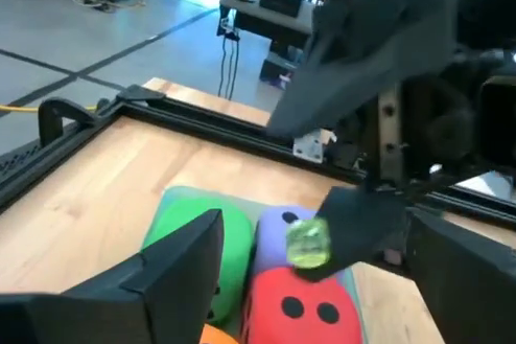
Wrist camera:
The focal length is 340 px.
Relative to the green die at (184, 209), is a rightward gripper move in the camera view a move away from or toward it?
Away from.
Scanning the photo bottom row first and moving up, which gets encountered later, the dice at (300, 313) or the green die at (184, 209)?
The green die.
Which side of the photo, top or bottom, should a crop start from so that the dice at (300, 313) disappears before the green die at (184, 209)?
Bottom.
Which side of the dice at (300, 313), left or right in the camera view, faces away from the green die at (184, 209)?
Right.
